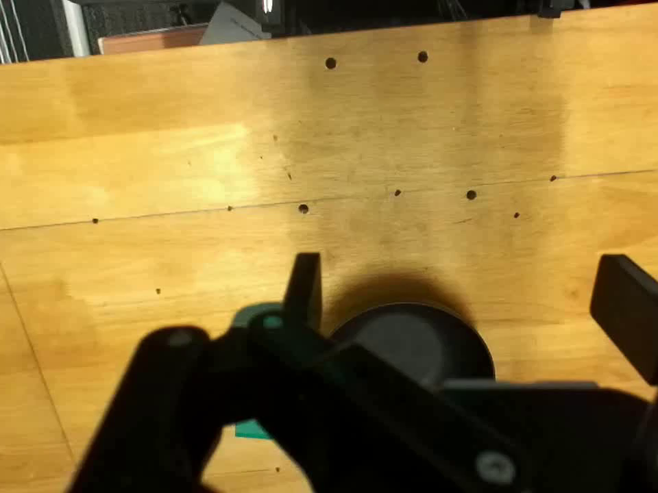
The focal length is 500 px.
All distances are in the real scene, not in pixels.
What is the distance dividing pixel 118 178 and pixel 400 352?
0.32 metres

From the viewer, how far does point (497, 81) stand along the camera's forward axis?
44.0 centimetres

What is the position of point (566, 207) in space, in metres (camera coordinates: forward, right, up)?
(0.463, 0.226, 0.038)

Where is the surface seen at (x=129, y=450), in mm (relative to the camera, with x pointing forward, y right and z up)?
(80, -31, -32)

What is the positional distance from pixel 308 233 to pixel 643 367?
1.251 ft

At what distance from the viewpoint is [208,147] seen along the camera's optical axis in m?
0.48

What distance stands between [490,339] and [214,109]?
35.0cm

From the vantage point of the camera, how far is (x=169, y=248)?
19.93 inches

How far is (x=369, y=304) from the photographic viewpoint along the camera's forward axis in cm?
50.6

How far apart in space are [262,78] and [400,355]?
11.89 inches

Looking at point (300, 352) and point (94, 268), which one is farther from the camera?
point (94, 268)

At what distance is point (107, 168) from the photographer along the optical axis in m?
0.49

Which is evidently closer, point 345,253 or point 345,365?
point 345,365

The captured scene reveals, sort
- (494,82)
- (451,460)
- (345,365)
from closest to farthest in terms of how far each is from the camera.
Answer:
(451,460)
(345,365)
(494,82)

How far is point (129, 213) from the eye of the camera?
0.50m

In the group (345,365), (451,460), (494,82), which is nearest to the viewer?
(451,460)

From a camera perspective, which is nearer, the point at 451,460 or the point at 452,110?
the point at 451,460

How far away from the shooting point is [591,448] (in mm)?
77

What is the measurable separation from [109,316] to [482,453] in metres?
0.53

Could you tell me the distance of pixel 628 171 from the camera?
450mm

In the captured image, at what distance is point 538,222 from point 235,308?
312 mm

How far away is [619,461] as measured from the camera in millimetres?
73

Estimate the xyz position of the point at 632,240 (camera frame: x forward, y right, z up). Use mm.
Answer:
(467, 295, 6)
